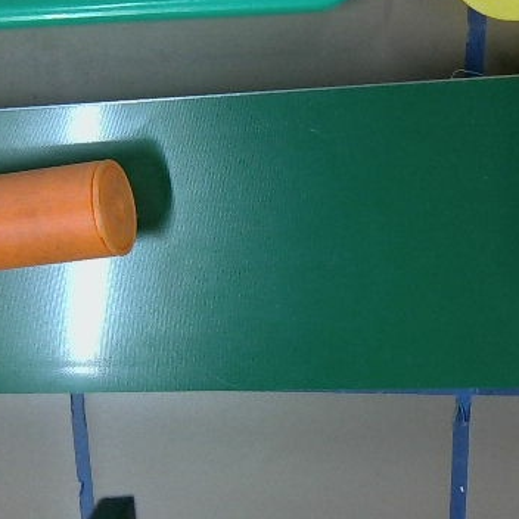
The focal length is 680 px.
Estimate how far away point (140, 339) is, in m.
0.35
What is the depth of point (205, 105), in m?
0.32
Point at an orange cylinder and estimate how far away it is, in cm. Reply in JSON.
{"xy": [70, 213], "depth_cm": 30.8}
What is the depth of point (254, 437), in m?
0.43
